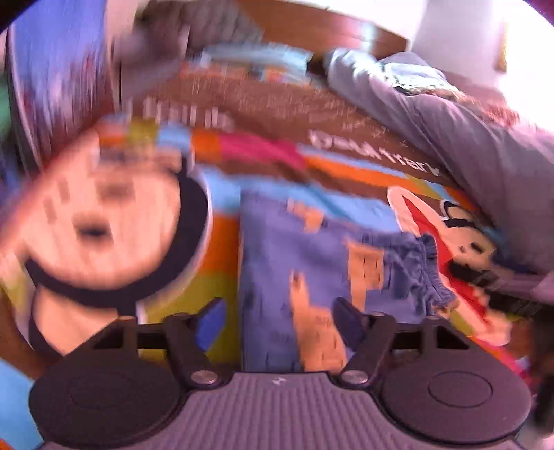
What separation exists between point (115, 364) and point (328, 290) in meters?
0.17

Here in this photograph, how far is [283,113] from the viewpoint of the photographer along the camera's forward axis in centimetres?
64.2

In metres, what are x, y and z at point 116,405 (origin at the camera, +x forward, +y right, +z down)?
(0.041, -0.038, 0.039)

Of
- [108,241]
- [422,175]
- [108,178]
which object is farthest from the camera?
[422,175]

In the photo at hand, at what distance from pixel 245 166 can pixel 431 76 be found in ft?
4.70

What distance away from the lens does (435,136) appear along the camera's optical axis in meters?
0.63

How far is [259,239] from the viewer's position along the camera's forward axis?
0.694 feet

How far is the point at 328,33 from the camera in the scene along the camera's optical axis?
1372mm

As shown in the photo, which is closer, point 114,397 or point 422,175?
point 114,397

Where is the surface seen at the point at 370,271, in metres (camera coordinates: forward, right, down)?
(0.228, 0.085, 0.031)

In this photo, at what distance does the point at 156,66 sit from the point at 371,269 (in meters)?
1.46

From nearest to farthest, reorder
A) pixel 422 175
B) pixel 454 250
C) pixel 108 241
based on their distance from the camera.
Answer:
pixel 108 241, pixel 454 250, pixel 422 175

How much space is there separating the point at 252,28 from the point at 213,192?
5.276ft

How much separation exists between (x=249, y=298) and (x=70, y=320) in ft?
0.47

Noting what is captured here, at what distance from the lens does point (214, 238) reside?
0.829 ft

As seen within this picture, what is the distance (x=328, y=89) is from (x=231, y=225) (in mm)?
1203

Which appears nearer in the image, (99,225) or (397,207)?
(99,225)

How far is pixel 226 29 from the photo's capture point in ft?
3.67

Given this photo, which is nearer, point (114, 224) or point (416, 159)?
point (114, 224)

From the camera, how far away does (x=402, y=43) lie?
142.9 centimetres

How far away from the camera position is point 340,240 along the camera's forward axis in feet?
0.83

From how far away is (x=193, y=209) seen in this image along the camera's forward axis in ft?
0.91

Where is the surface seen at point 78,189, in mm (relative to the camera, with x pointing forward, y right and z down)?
(234, -242, -59)
